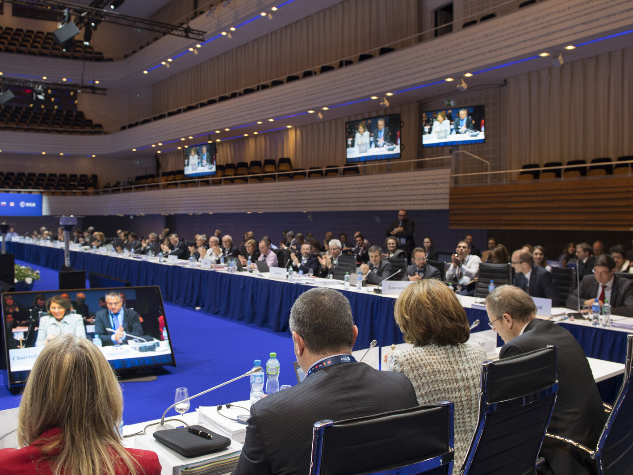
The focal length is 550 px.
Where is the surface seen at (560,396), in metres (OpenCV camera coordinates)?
(0.95, 0.62, 2.15)

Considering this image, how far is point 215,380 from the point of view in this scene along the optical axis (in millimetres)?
4606

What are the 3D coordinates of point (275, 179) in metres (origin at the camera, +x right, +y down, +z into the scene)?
(-1.08, -1.55, 14.50)

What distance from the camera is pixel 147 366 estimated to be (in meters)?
4.53

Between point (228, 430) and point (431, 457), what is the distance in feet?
2.86

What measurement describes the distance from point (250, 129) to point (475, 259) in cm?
1107

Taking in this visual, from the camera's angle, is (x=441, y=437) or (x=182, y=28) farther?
(x=182, y=28)

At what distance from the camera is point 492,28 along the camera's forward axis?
9.41m

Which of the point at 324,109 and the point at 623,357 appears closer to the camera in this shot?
the point at 623,357

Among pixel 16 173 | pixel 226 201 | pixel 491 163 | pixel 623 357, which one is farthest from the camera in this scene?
pixel 16 173

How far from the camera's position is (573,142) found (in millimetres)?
10222

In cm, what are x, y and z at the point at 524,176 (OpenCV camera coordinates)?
(376, -111, 996)

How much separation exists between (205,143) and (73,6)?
5.84 m

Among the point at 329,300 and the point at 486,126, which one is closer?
the point at 329,300

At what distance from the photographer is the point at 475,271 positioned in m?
7.06

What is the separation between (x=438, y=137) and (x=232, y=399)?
28.5 feet

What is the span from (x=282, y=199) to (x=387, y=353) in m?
11.1

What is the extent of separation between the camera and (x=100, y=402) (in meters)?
1.20

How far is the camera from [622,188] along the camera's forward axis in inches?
323

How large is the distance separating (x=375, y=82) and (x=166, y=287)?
20.0 feet

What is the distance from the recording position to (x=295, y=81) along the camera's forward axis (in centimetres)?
1348

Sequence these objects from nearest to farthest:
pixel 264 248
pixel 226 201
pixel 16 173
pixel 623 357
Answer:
1. pixel 623 357
2. pixel 264 248
3. pixel 226 201
4. pixel 16 173

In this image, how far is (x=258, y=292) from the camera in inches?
270
